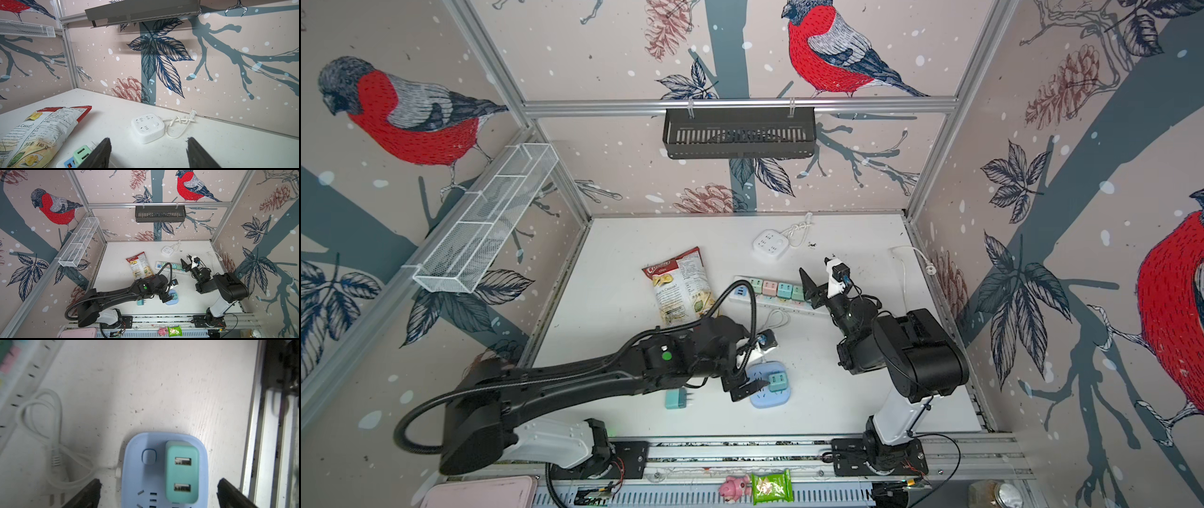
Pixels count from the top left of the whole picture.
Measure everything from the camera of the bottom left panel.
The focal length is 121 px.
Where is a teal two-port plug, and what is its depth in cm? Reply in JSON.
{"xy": [181, 471], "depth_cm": 9.2}
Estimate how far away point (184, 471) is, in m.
0.09
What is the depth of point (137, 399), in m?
0.18
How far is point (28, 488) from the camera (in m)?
0.16
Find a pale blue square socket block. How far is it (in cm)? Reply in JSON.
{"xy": [136, 482], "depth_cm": 13.5}
